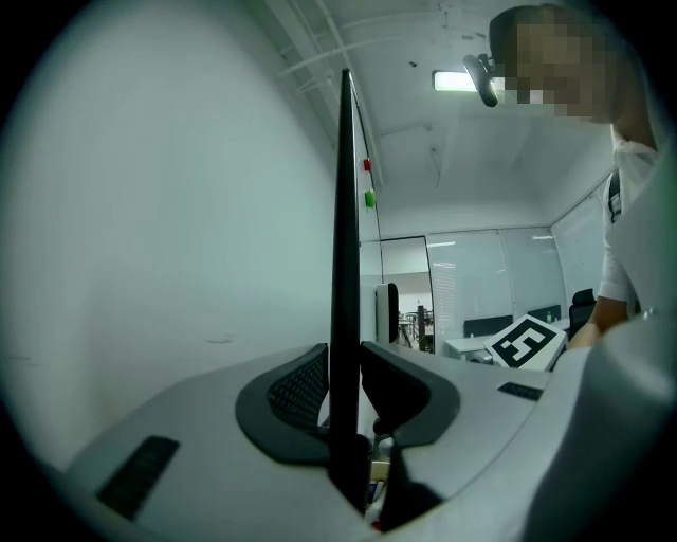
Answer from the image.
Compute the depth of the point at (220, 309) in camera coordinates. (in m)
about 0.548 meters
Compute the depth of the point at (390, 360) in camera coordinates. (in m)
about 0.071 meters
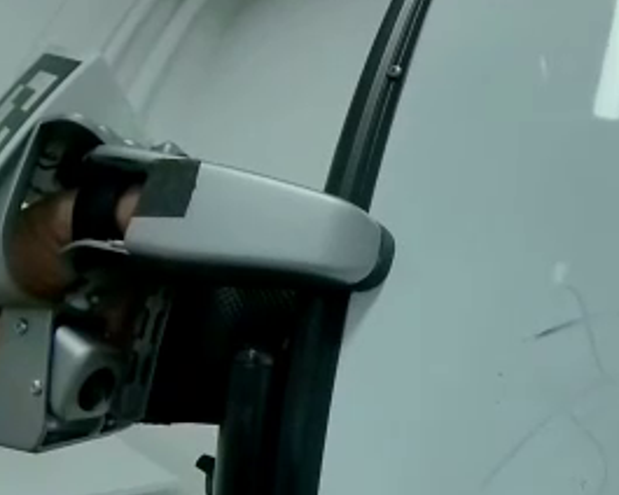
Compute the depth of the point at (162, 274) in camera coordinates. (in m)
about 0.122 meters
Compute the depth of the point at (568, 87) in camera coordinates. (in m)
about 0.101 meters
